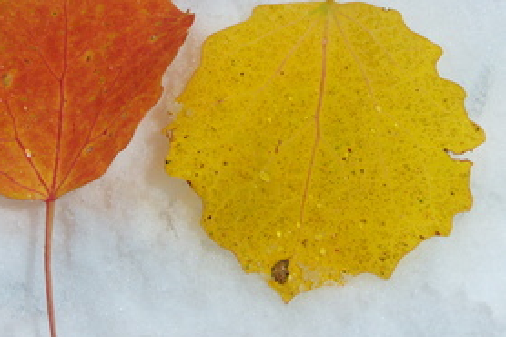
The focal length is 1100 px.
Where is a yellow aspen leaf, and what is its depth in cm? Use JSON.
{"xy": [323, 142], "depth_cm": 20.3}
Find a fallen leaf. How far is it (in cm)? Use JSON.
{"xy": [59, 91], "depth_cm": 20.9}
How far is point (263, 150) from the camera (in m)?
0.20
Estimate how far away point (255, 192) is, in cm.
20.0
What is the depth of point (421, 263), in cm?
20.2
